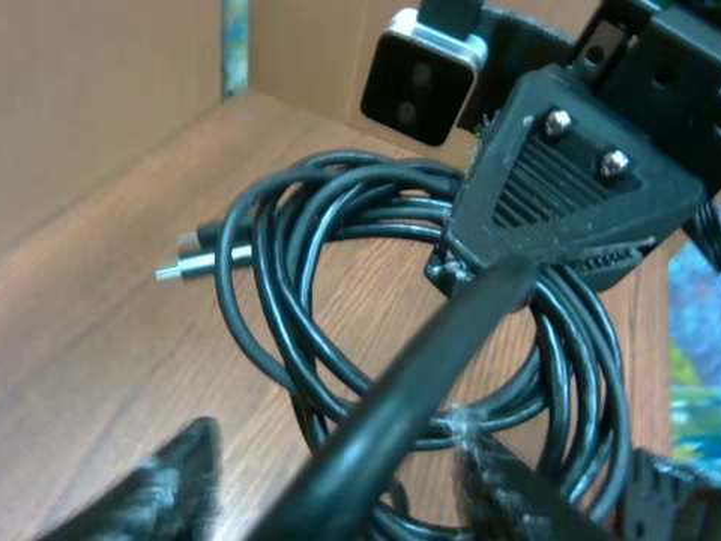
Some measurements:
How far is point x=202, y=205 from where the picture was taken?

69.2cm.

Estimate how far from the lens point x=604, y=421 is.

12.4cm.

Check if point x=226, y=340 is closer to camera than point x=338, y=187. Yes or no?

No.

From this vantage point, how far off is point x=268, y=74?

90.3cm.

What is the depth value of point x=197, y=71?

78.5cm.

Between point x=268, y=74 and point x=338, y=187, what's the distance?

86.3cm.

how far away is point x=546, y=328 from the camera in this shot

13.1cm.

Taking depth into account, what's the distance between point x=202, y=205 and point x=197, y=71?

25.2cm.

